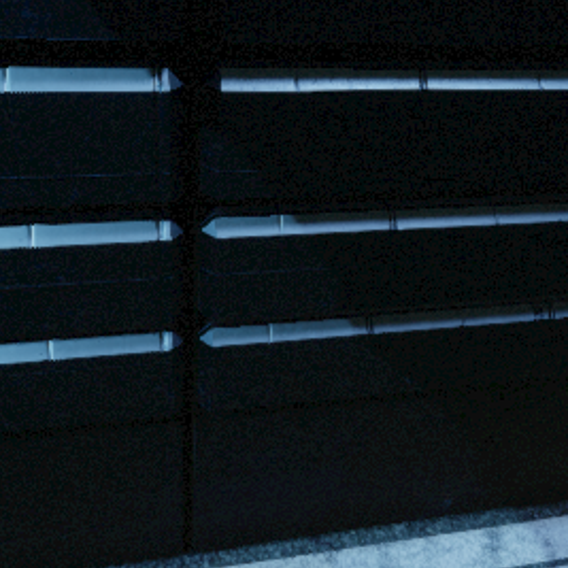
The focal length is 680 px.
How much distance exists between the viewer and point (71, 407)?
4.84 meters

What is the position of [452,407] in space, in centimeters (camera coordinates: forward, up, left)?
(615, -109, -150)

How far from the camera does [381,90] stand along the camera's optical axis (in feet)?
12.5

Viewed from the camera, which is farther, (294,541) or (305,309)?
(294,541)

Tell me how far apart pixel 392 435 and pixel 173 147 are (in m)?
3.61

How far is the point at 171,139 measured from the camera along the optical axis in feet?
12.3

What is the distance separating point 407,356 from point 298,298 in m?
1.14

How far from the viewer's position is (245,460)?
6.00 m

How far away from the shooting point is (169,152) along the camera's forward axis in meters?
3.77

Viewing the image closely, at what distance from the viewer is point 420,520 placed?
24.1 ft

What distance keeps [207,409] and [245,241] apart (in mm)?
1568

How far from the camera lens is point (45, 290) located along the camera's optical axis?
4.17 meters

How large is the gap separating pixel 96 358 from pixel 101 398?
1.31 ft

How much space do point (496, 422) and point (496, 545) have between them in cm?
162

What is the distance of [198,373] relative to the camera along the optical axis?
16.5ft

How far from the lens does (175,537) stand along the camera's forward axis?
6.50 m

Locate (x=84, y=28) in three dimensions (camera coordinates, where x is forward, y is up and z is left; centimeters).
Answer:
(327, 125, 98)

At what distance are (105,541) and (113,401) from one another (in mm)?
2123

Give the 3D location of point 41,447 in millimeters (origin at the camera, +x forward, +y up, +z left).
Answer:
(5344, -1275, 1913)
